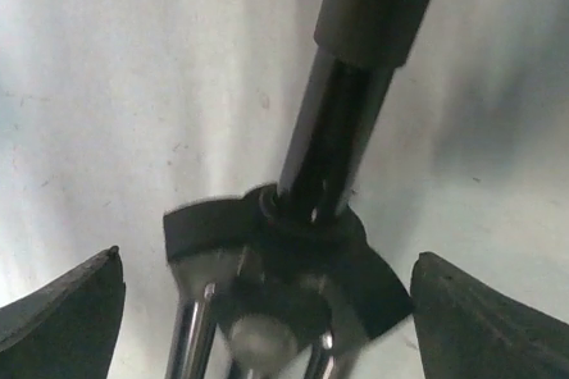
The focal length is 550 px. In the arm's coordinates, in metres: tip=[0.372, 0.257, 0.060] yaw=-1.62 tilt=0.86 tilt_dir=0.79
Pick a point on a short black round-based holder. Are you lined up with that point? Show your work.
Short black round-based holder: pixel (288, 283)
Going straight down, the gripper lands at: (266, 262)
Error right in the picture ≈ 0.018 m
Error up in the picture ≈ 0.006 m, ignoring height (the point only appears below the landing spot because of the viewpoint)
Picture right, in the arm's axes = (cos(yaw), sin(yaw)) = (cos(-1.62), sin(-1.62)) = (-0.049, -0.999)
Picture up, in the arm's axes = (-sin(yaw), cos(yaw)) = (0.999, -0.049)
Move = error right * picture right + error up * picture up = 0.018 * (-0.049, -0.999) + 0.006 * (0.999, -0.049) = (0.005, -0.018) m
Target = tip + move = (0.372, 0.257) + (0.005, -0.018) = (0.377, 0.239) m
Length of the move = sqrt(0.005^2 + (-0.018)^2) = 0.019 m
Lined up (within 0.02 m)? 0.019 < 0.02, so yes
